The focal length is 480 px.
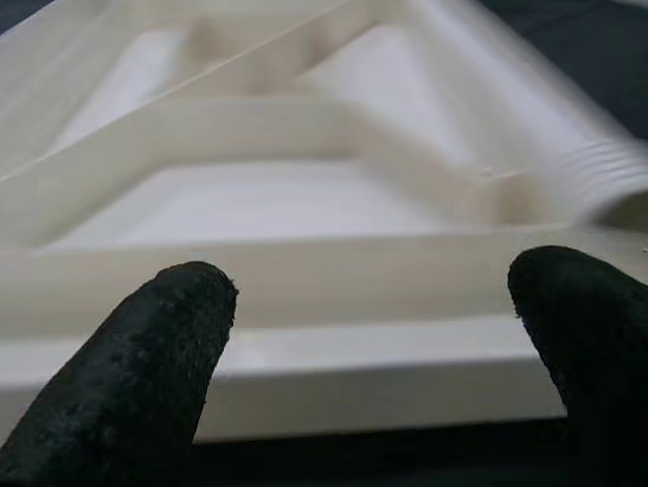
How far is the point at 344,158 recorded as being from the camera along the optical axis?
293mm

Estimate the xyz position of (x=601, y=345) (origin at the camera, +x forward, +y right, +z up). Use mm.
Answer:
(71, 42, -16)

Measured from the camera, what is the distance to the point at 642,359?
6.3 centimetres

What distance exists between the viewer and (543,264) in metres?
0.09

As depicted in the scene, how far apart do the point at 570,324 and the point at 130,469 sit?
0.07 metres

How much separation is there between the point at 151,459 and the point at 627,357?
0.07m

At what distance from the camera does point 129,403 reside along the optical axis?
0.202 ft

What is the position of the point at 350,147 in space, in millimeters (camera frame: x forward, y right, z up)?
(288, 16, 58)

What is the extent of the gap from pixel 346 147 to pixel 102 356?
240mm

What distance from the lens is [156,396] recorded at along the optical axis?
0.220ft

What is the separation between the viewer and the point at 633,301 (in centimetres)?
6.8

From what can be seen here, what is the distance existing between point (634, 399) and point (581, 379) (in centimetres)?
1.3

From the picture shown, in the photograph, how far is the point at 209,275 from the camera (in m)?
0.09

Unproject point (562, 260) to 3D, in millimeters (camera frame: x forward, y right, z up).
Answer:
(88, 45, -3)

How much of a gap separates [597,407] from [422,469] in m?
0.10

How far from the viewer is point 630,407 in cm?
6.5

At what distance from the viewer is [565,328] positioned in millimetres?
81

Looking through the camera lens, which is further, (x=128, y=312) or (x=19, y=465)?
(x=128, y=312)

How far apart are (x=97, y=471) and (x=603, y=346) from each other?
0.07 meters
